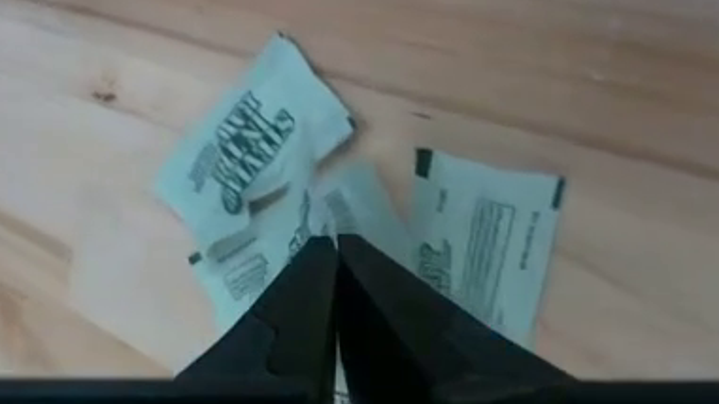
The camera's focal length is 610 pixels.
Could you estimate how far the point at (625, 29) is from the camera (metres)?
~0.130 m.
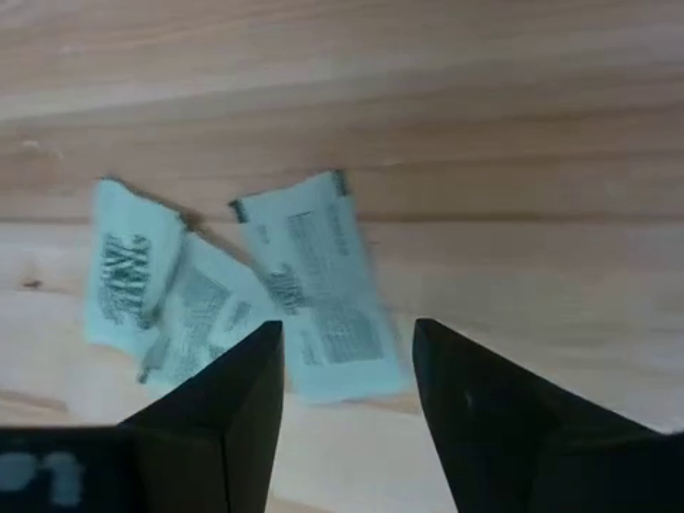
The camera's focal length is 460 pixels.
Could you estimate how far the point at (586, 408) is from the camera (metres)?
~0.066 m.
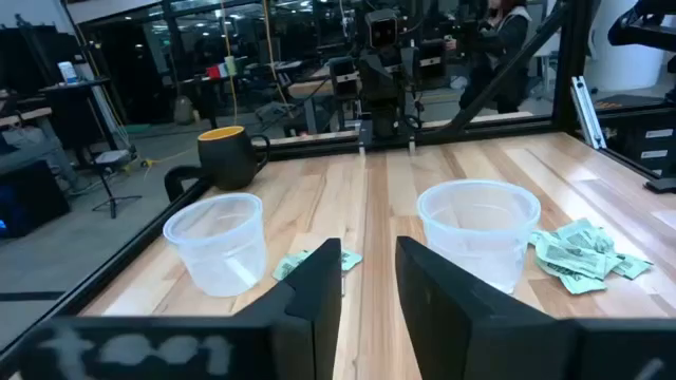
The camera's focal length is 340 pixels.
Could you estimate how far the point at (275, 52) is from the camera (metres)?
~4.127 m.
